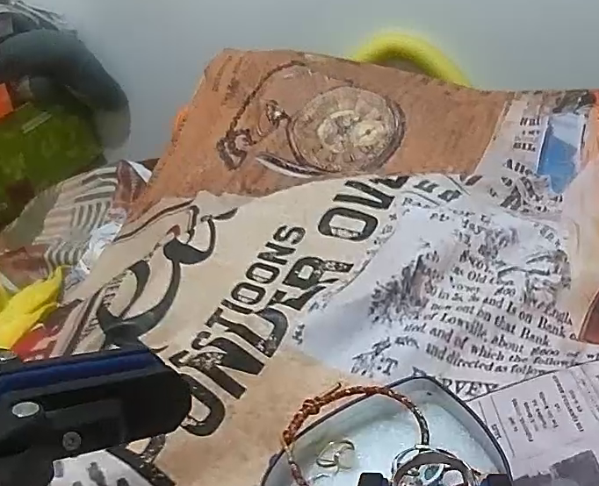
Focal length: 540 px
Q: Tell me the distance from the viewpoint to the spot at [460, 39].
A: approximately 4.2 ft
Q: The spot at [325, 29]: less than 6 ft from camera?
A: yes
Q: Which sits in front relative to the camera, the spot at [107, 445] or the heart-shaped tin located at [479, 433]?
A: the spot at [107, 445]
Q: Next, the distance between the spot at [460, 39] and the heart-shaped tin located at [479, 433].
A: approximately 4.2 ft
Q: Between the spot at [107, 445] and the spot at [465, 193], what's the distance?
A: approximately 1.2 ft
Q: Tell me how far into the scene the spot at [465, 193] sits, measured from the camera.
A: approximately 1.4 ft
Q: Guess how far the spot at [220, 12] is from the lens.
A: approximately 4.8 ft
